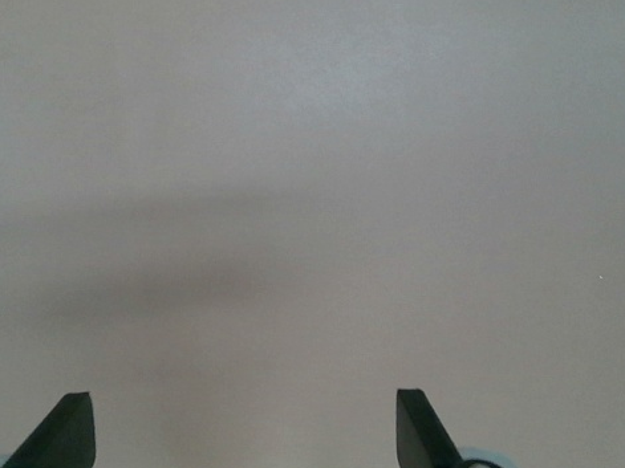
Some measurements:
the point at (576, 29) depth value ... 595 mm
the point at (268, 454) range from camera ... 689 mm
the point at (139, 293) distance from viewpoint ... 628 mm
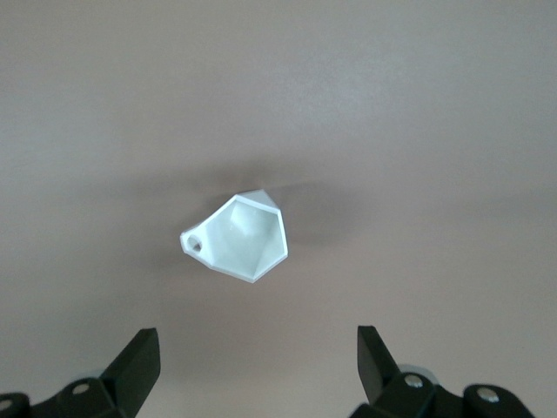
the point at (207, 171) depth value ... 406 mm
the point at (90, 359) range from camera ... 473 mm
the point at (103, 151) distance from viewpoint ... 402 mm
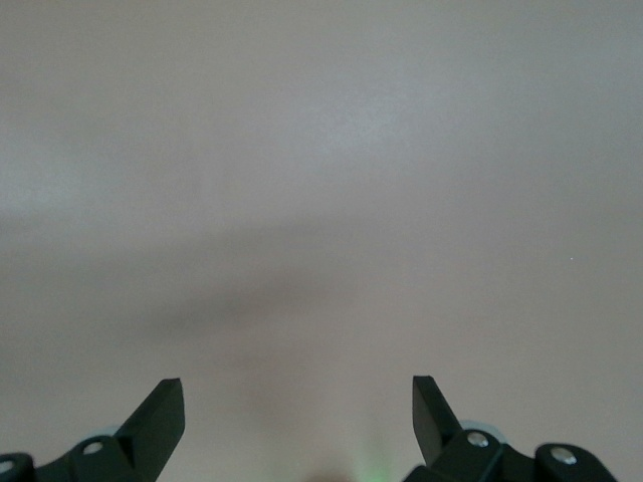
the point at (414, 223) depth value ... 617 mm
the point at (319, 436) range from camera ... 690 mm
the point at (493, 118) distance from viewpoint ... 587 mm
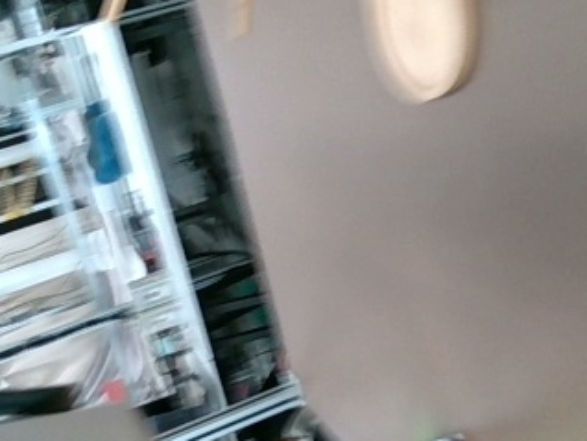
the point at (392, 155) depth value ... 791 mm
the point at (438, 425) range from camera ... 865 mm
the point at (538, 89) distance from viewpoint ... 560 mm
